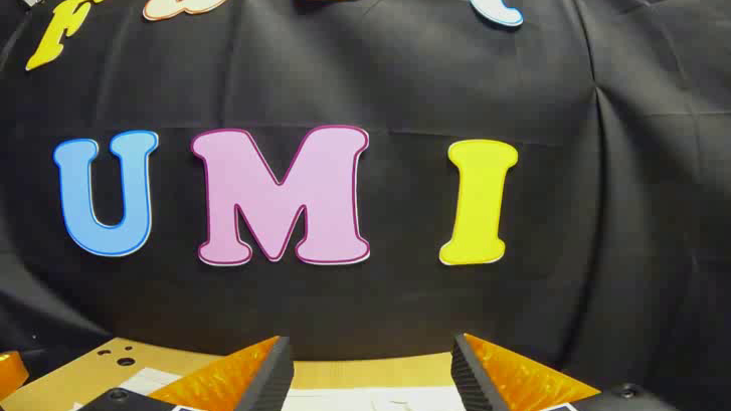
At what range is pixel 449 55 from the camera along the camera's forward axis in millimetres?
598

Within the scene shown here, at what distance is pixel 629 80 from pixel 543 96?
318 mm

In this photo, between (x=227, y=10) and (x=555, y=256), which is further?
(x=555, y=256)

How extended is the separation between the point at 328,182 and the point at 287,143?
0.115 m

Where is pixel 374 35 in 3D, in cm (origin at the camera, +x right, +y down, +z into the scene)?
(1.7, -39.0, 56.9)

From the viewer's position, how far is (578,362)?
727 mm

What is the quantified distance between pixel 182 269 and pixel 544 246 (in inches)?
32.77

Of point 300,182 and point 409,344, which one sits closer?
point 300,182

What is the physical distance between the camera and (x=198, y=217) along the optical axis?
579mm

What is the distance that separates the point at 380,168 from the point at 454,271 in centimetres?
30.3

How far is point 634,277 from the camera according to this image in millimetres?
759

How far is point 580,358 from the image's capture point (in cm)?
73.1

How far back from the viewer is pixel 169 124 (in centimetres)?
54.5

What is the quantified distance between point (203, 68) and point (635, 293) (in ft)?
4.698

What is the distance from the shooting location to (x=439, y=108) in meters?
0.612

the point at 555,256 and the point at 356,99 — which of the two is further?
the point at 555,256

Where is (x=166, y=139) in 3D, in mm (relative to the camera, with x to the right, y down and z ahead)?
(-403, -149, 548)

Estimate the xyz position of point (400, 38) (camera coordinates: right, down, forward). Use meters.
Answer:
(0.071, -0.388, 0.577)

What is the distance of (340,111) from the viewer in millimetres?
584

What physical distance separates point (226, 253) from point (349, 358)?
391 mm

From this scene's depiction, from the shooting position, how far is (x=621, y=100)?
0.627 metres
